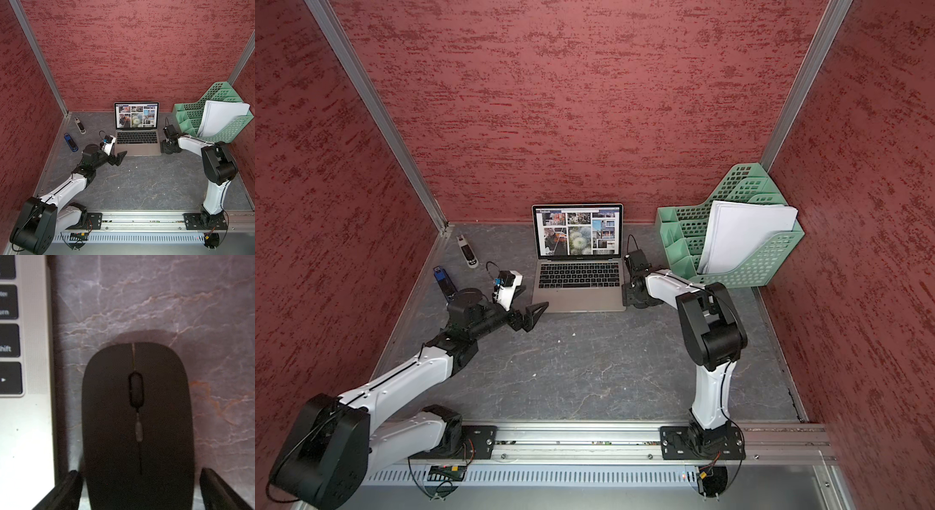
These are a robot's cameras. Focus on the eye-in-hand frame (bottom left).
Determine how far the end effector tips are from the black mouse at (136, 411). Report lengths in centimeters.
about 4.4 centimeters

